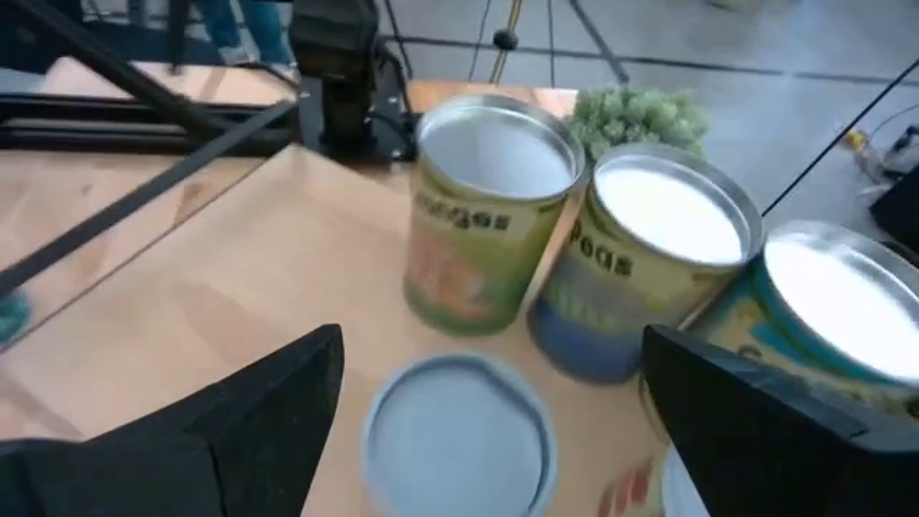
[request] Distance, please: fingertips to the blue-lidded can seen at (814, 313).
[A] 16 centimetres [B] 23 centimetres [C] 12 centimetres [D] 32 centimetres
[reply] C
